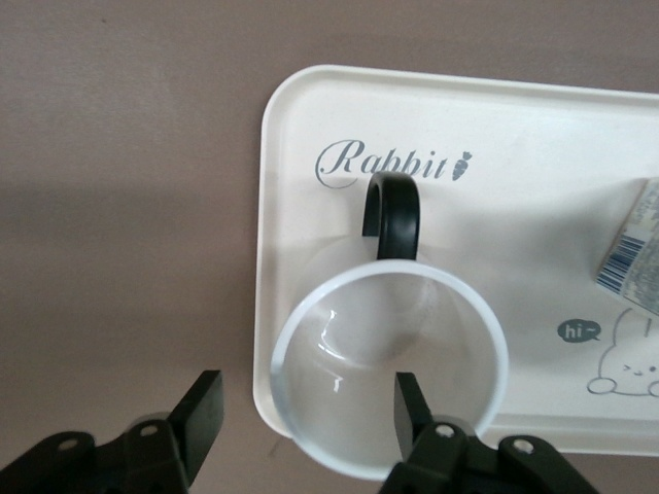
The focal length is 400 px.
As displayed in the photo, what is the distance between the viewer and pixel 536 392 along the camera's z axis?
0.260 metres

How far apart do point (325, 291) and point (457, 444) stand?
6.6cm

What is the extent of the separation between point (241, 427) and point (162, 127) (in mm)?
193

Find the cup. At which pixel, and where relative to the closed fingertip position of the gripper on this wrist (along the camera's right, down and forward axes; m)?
(391, 361), offset (0.047, 0.006, 0.082)

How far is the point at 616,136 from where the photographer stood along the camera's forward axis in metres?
0.224

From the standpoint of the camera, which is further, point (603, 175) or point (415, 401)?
point (603, 175)

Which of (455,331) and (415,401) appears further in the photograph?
(455,331)

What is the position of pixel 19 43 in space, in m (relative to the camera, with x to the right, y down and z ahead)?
(-0.165, -0.109, 0.209)

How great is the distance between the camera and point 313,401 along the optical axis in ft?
0.624

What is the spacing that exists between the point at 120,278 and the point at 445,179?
0.656 feet

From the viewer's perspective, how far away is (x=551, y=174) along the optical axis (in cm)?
22.8

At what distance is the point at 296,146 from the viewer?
22.0 cm

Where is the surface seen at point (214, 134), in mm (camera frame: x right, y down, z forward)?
(-66, -65, 221)

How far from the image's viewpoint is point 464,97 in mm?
217

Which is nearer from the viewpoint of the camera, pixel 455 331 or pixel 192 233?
pixel 455 331

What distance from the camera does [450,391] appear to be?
0.627 ft

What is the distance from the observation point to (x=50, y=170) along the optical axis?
22.3 cm

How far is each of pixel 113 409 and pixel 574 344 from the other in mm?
300
